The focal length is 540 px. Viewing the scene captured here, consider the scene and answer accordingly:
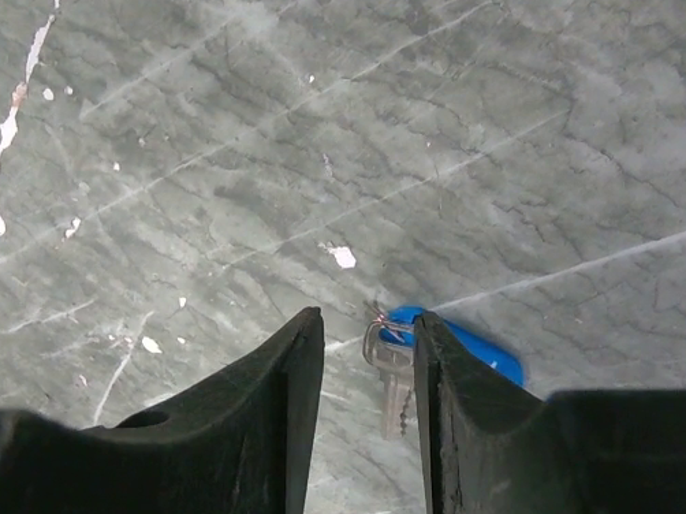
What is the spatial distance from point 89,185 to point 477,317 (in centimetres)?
14.0

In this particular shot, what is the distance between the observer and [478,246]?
0.155 meters

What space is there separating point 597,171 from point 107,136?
0.501 ft

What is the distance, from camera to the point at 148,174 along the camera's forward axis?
184 mm

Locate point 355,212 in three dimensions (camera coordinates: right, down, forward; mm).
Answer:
(4, -13, 164)

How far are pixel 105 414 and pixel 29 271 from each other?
7.1 centimetres

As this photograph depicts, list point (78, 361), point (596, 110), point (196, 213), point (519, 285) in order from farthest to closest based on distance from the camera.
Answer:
point (78, 361)
point (196, 213)
point (519, 285)
point (596, 110)

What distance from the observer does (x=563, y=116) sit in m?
0.133

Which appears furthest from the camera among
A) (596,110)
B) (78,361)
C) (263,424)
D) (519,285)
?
(78,361)

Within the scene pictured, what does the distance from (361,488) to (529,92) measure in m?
0.160

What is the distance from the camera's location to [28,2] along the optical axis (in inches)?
6.77

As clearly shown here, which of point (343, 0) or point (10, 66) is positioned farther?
point (10, 66)

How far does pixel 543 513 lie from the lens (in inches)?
1.63

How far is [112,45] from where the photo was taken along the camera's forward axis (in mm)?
168

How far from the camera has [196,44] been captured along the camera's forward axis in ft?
0.522

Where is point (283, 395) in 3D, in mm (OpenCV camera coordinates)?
(-11, 26, 104)

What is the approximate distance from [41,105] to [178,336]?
0.304 ft

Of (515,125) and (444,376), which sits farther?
(515,125)

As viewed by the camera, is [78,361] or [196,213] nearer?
[196,213]

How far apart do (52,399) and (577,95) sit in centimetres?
25.0

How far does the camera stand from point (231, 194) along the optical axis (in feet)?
0.578

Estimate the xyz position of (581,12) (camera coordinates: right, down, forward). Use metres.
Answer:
(0.057, -0.058, 0.122)

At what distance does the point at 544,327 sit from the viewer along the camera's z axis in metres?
0.158
